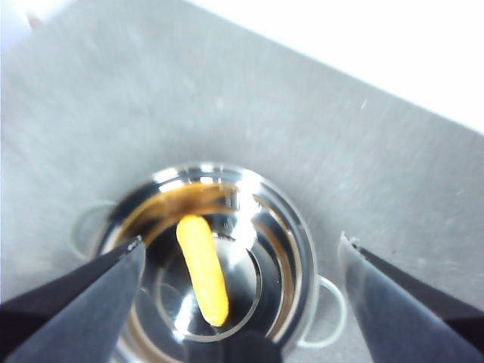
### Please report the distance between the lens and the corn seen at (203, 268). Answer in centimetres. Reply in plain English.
The picture puts the corn seen at (203, 268) at a depth of 38.9 cm.

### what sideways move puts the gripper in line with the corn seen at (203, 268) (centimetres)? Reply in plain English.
Seen from the wrist camera, the corn seen at (203, 268) is offset from the fingertips by 5.2 cm to the left.

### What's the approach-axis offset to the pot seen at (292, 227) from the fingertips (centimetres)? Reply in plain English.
The approach-axis offset between the TCP and the pot seen at (292, 227) is 22.8 cm.

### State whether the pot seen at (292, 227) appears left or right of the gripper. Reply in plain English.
To reach the pot seen at (292, 227), the hand has to go right.

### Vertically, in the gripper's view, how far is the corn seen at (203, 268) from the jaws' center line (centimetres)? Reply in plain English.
In tool coordinates, the vertical delta from the gripper's pointing axis to the corn seen at (203, 268) is 16.2 cm down.

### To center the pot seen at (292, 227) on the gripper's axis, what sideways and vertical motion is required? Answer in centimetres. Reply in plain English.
To center the pot seen at (292, 227) on the tool axis, the gripper moves 4.8 cm to the right and 11.3 cm down.

